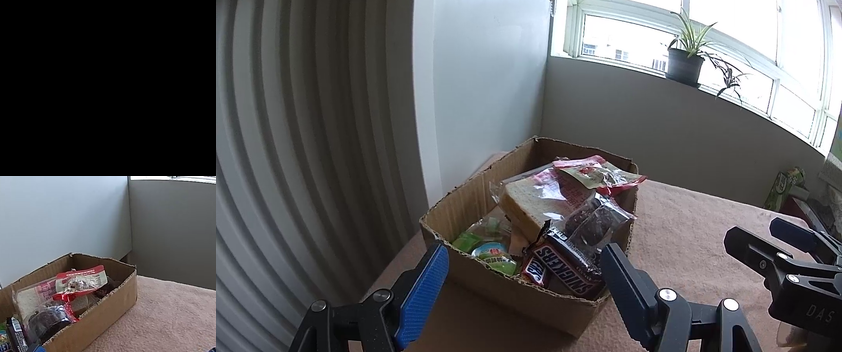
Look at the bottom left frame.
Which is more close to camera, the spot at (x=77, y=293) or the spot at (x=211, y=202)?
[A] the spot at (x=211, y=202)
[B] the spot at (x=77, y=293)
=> B
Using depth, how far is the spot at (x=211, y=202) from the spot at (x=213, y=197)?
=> 2.2 cm.
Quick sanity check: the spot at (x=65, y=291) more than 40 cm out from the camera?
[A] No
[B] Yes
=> A
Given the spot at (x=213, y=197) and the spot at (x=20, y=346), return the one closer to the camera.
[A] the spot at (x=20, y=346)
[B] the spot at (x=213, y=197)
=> A
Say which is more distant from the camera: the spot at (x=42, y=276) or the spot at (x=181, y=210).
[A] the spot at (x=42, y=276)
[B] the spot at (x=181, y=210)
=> B
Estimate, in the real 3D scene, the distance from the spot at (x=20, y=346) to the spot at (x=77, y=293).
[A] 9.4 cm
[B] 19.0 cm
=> A
